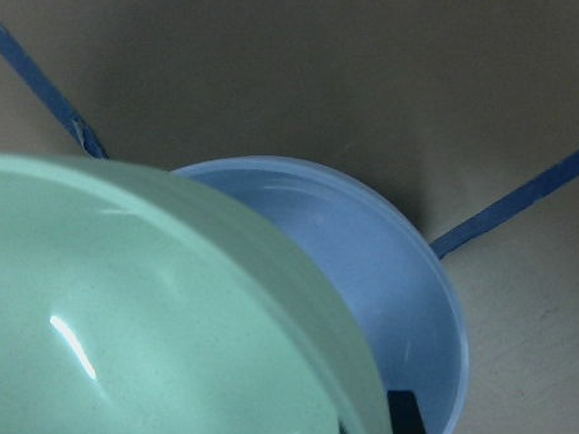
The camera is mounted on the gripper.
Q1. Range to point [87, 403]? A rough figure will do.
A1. 0.20 m.

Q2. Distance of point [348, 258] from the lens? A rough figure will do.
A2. 0.28 m.

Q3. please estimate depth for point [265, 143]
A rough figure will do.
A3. 0.27 m.

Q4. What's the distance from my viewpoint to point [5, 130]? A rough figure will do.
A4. 0.29 m.

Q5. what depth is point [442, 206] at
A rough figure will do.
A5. 0.27 m.

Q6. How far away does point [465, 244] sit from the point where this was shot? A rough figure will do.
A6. 0.27 m.

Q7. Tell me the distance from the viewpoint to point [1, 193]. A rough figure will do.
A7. 0.17 m.

